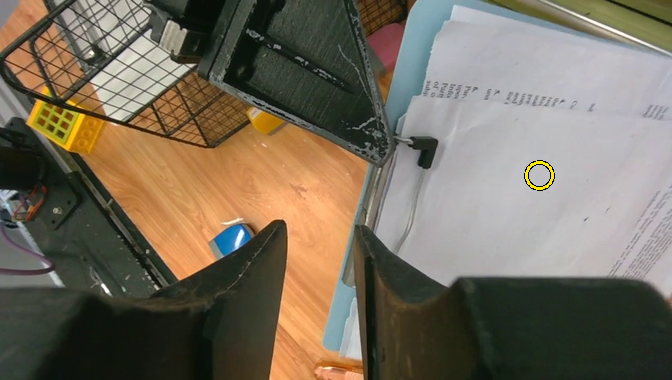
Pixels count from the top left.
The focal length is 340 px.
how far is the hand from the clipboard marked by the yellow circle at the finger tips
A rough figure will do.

About 139mm.

